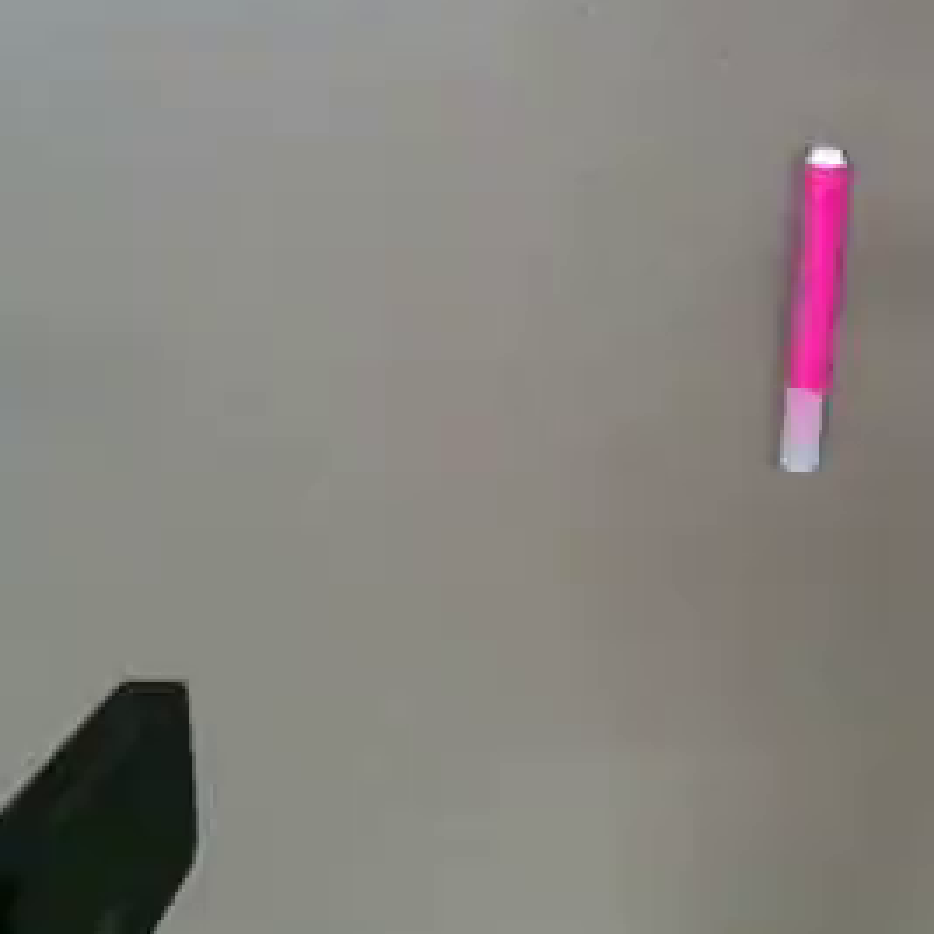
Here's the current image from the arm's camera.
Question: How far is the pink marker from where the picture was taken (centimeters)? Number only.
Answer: 52.7

